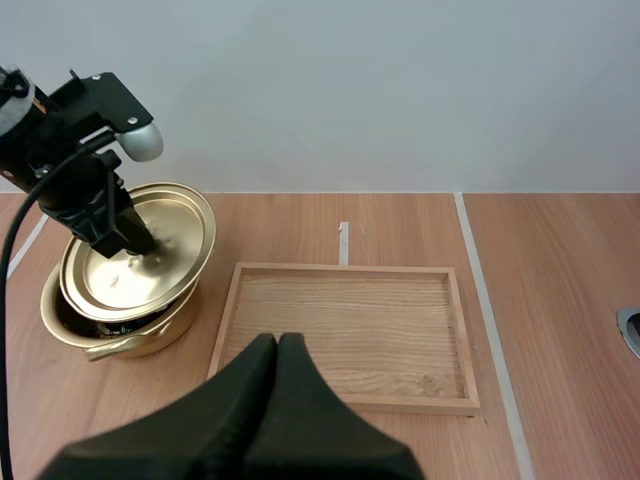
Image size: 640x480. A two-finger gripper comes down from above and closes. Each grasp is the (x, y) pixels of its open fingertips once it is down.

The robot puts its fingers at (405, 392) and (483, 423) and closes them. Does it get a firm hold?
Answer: No

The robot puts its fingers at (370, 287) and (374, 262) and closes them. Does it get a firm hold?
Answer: Yes

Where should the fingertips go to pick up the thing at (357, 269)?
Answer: [[336, 413], [338, 385]]

